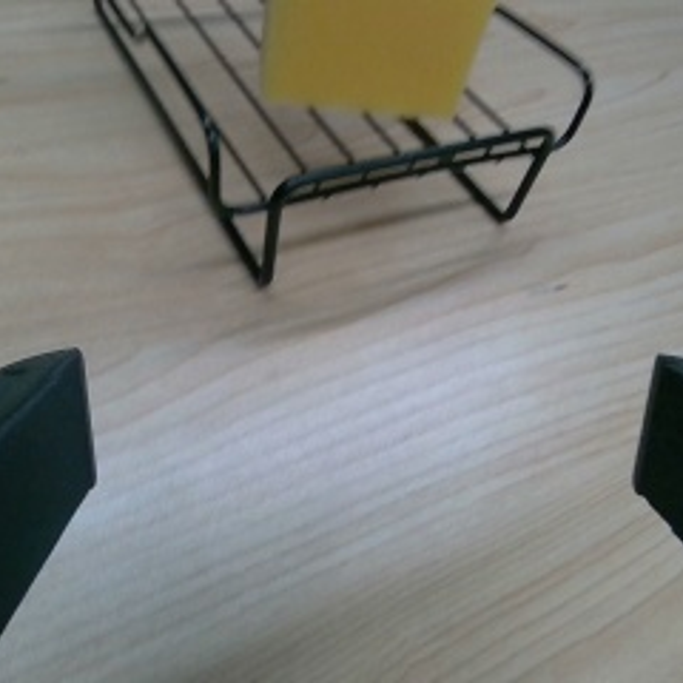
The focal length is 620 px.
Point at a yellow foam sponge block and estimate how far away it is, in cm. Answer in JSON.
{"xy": [371, 55], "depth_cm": 20.1}
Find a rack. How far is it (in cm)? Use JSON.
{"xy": [274, 157], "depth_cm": 25.1}
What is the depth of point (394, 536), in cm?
16.2
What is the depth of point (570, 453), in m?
0.19
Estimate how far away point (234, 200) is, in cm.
23.1
